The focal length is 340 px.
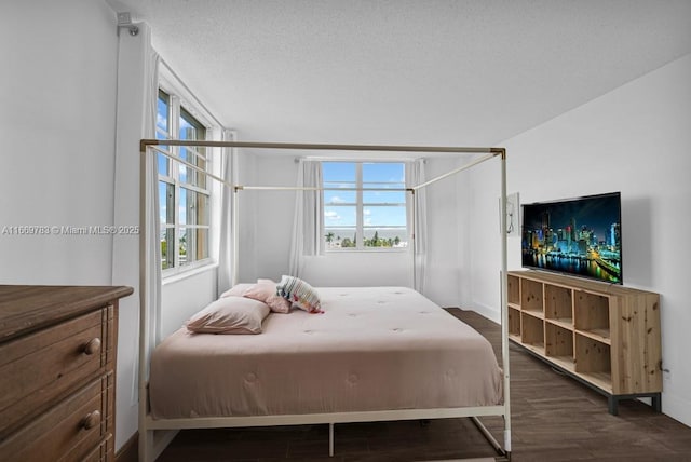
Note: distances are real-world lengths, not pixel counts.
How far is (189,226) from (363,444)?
7.66ft

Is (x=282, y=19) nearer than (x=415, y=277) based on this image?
Yes

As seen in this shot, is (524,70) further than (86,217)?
Yes

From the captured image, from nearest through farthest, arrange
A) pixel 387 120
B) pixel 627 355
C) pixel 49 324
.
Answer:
pixel 49 324 < pixel 627 355 < pixel 387 120

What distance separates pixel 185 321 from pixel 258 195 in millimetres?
2684

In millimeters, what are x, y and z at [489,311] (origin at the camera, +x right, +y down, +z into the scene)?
(2098, 1171, 4965)

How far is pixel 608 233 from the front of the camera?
274 centimetres

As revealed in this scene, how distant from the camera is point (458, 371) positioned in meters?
2.00

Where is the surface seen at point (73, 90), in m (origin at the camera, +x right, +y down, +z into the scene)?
(-1.29, -0.67, 1.62)

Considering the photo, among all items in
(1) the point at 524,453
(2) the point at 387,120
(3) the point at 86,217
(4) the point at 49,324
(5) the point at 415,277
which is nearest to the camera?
(4) the point at 49,324

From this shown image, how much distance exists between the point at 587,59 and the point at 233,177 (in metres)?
3.38

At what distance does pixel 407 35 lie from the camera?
6.86 ft

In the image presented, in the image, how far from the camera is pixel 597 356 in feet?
9.45

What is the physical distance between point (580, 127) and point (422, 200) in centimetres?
243

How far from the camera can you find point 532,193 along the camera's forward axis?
3975 millimetres

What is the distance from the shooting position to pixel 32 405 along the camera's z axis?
0.69 m

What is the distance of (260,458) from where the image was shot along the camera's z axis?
2.00 metres

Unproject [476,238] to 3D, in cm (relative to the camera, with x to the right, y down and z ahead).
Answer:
(203, 11, 527)

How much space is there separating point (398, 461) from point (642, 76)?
330 centimetres

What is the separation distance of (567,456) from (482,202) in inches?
143

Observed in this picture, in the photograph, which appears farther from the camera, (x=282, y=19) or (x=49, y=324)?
(x=282, y=19)

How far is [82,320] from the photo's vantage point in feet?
2.72

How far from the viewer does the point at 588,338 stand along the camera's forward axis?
288cm
